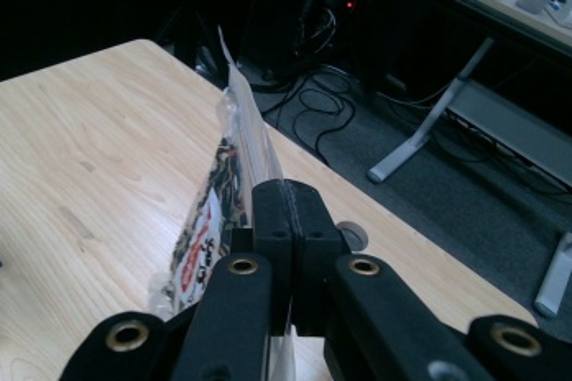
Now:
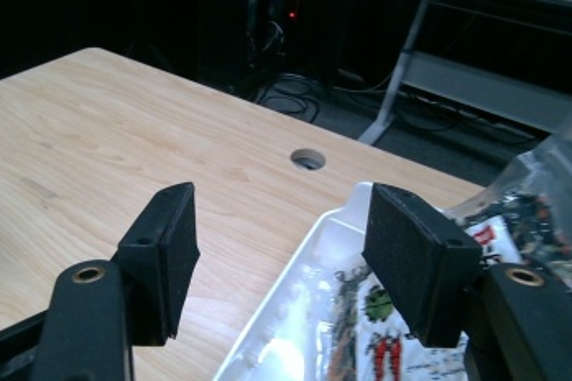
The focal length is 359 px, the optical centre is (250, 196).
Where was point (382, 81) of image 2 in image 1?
[426, 97]
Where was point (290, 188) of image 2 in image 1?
hidden
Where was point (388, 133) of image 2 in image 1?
[419, 155]
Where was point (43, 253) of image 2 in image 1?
[75, 309]
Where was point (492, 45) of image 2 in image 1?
[553, 90]
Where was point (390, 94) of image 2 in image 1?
[432, 117]
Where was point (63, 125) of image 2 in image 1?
[106, 142]
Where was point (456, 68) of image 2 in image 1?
[508, 108]
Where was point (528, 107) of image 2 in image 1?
[571, 166]
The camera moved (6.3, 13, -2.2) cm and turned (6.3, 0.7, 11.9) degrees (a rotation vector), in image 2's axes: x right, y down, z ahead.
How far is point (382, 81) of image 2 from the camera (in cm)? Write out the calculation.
Same point in image 1: (426, 97)
Lens distortion: small
Without the rotation = (426, 97) rotated by (-6.3, -0.7, -11.9) degrees = (396, 106)
Parallax in y = 106 − 81 = 25 px
Pixels from centre = 106 − 196 = -90 px
Depth = (focal length × move down − pixels from centre × move ahead) / parallax = (359 × 13 − (-90) × (-2.2)) / 25 = (4667 − 198) / 25 = 4469 / 25 = 178.8 cm
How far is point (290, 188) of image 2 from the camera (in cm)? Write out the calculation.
Same point in image 1: hidden, so can't triangulate
Estimated depth ≈ 45.8 cm
